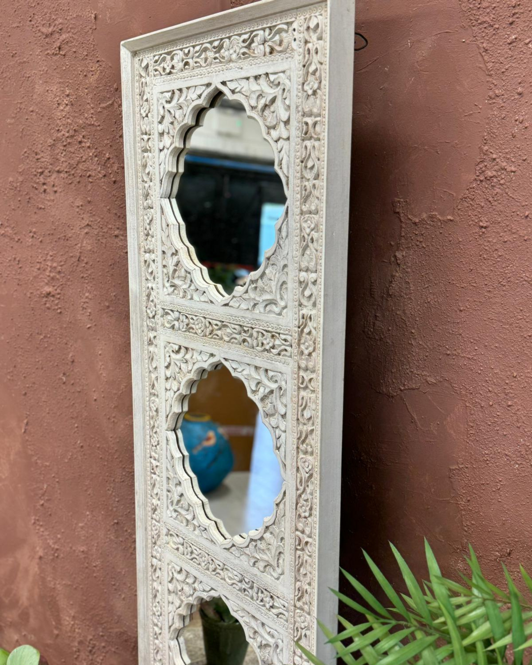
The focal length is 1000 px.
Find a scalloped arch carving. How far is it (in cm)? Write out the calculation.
Location: (171, 169)
Endpoints: (222, 81), (222, 304)
Size in pixels = 304 - 81 = 223 px
Actual size ~ 26.0 cm
Depth = focal length * actual size / size in pixels = 1000 * 26.0 / 223 = 116.6 cm
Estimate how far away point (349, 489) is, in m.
1.23
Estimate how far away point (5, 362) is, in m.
1.53
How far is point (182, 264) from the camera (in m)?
1.21
